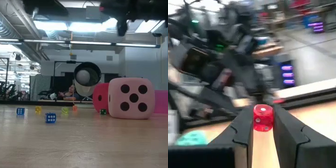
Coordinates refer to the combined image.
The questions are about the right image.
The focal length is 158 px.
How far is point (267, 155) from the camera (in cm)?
45.1
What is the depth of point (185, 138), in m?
0.493
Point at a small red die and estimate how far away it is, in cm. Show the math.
Position in the image: (263, 117)
Edge pixels: (263, 104), (263, 132)
Apparent size = 132 - 104 = 28 px
True size ≈ 1.8 cm
Distance from the camera = focal length · true size / apparent size = 158 · 1.8 / 28 = 10.2 cm
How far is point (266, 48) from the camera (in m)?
1.902
